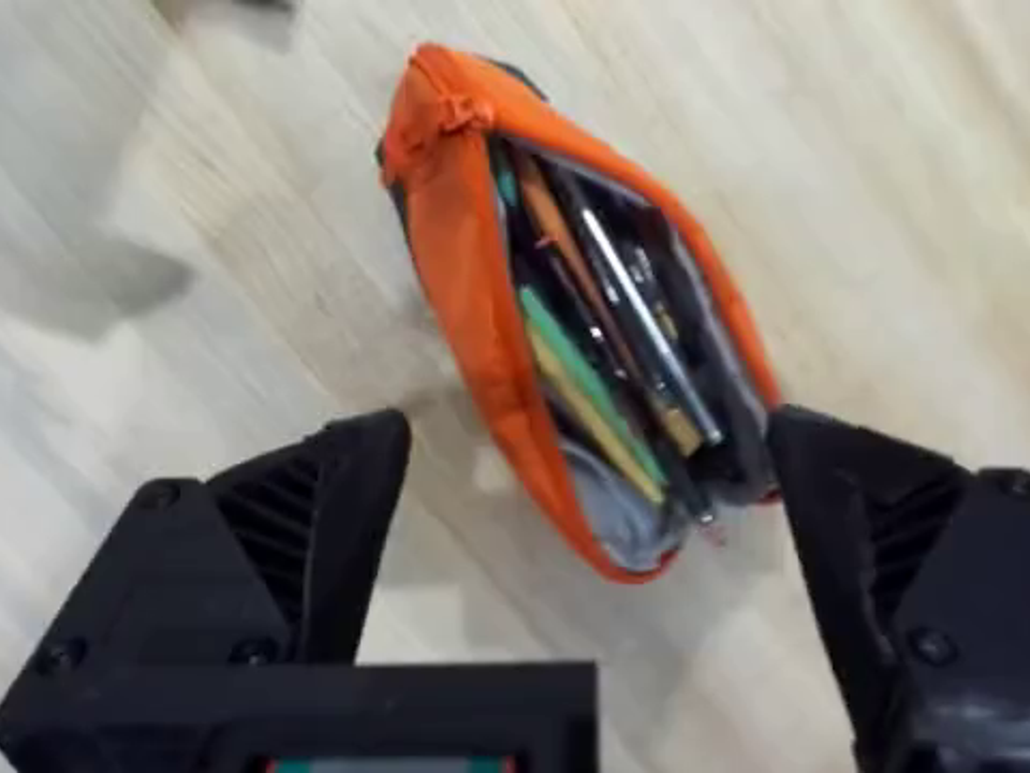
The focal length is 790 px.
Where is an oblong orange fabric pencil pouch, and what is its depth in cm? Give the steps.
Location: (578, 282)
Edge pixels: (443, 47), (702, 522)
Apparent size = √((702 − 443)² + (522 − 47)²) = 541 px
Real size ≈ 21.7 cm
Distance from the camera = focal length × real size ÷ apparent size = 790 × 21.7 ÷ 541 = 31.7 cm
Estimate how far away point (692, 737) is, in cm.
37.5
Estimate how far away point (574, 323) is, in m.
0.330
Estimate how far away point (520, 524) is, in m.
0.364
